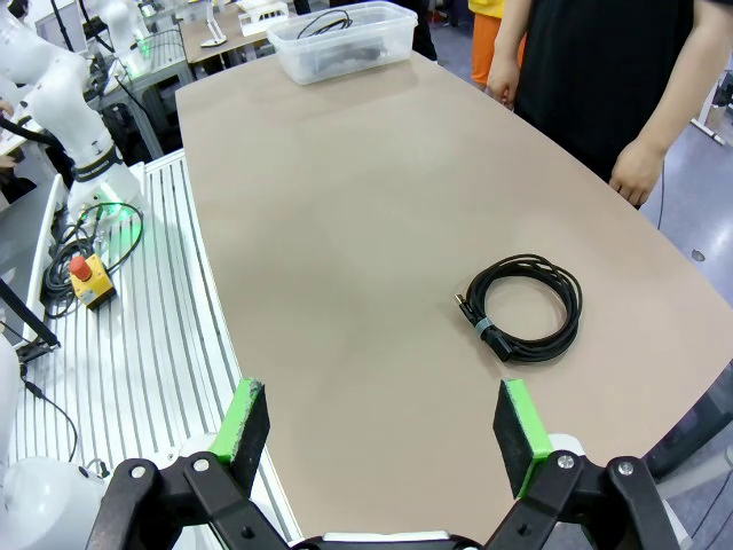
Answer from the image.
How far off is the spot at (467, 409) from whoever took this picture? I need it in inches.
15.4 inches from the camera.
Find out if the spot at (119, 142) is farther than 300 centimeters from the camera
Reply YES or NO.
NO
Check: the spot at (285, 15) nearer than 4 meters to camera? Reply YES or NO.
YES
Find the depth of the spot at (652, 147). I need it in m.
About 0.559 meters.
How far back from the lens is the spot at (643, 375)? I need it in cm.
38.6 centimeters.
